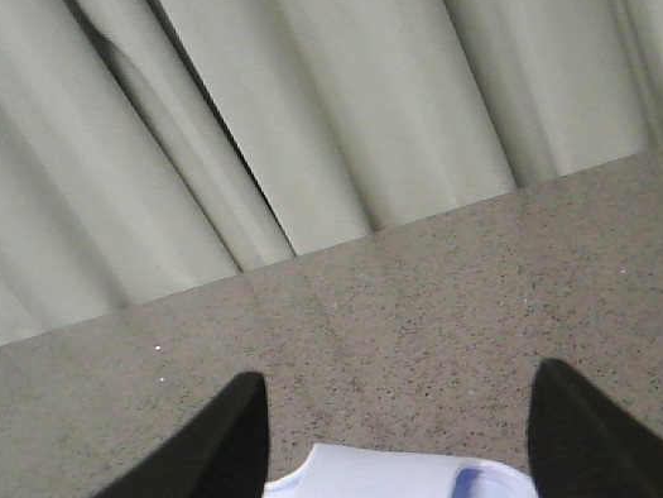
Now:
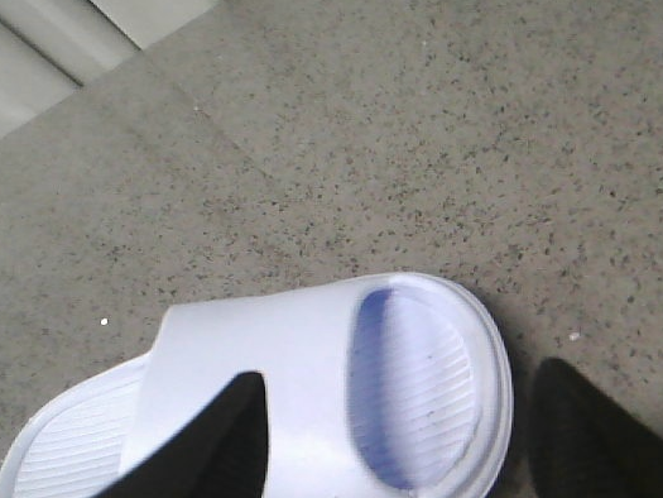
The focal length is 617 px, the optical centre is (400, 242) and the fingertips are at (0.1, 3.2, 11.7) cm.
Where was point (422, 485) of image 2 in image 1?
out of view
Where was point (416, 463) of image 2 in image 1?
out of view
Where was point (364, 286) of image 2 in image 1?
[461, 463]
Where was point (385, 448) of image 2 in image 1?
out of view
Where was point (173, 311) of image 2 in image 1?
[319, 446]
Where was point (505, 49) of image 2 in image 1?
[588, 319]
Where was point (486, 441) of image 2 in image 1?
out of view
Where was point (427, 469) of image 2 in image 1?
out of view
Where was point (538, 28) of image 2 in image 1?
[615, 309]
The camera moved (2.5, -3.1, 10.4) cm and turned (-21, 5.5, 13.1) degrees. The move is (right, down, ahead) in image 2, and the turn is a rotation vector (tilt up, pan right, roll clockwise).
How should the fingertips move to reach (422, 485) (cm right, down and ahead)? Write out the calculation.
Same point in image 1: out of view, so can't triangulate
Depth by eye ≈ 18.9 cm
Right of the camera = (x - centre x) × depth / focal length = (422 - 400) × 18.9 / 617 = 0.7 cm
Down from the camera = (y - centre y) × depth / focal length = (485 - 242) × 18.9 / 617 = 7.4 cm
Offset = (right, down, depth) - fingertips = (0.7, 7.4, 18.9) - (0.1, 3.2, 11.7) = (0.6, 4.2, 7.2) cm
Between the fingers? no
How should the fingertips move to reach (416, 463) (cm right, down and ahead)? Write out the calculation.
Same point in image 1: out of view, so can't triangulate
Depth by eye ≈ 19.7 cm
Right of the camera = (x - centre x) × depth / focal length = (416 - 400) × 19.7 / 617 = 0.5 cm
Down from the camera = (y - centre y) × depth / focal length = (463 - 242) × 19.7 / 617 = 7.1 cm
Offset = (right, down, depth) - fingertips = (0.5, 7.1, 19.7) - (0.1, 3.2, 11.7) = (0.4, 3.9, 8.0) cm
Between the fingers? no
